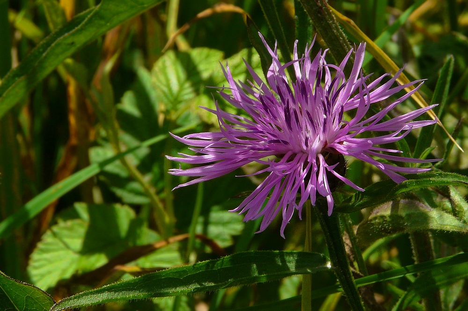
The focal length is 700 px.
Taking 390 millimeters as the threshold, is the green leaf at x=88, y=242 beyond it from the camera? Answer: No
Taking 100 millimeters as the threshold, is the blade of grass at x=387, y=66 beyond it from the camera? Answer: Yes
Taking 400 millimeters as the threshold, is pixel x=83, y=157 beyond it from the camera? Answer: No
